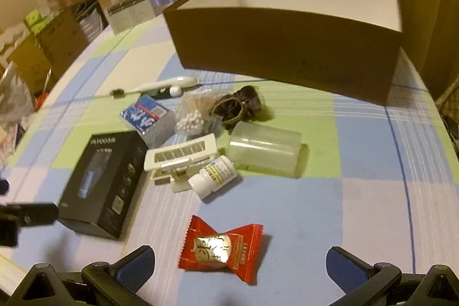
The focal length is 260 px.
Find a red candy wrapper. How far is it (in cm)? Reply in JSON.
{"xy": [206, 249], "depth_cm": 22.2}
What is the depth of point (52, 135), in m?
0.403
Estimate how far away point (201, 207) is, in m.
0.270
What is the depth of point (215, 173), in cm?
26.1
